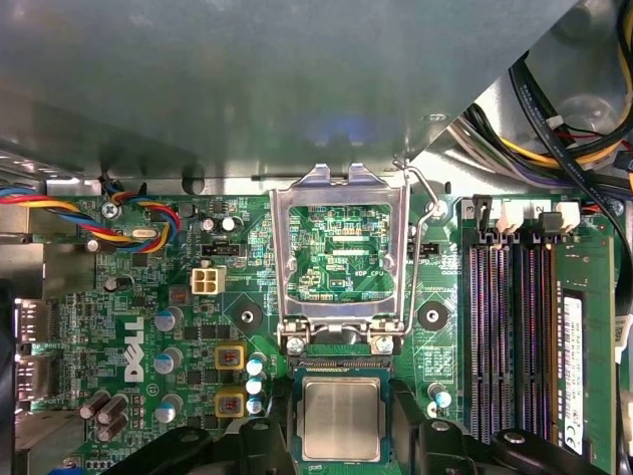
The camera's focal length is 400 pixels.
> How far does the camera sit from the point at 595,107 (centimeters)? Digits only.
17.4
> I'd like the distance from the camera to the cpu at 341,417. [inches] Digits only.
6.0
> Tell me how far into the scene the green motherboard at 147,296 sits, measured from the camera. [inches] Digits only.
6.4
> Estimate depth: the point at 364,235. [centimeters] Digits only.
16.3
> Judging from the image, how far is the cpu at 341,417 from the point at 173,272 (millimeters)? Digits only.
89
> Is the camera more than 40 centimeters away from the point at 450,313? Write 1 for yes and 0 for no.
0
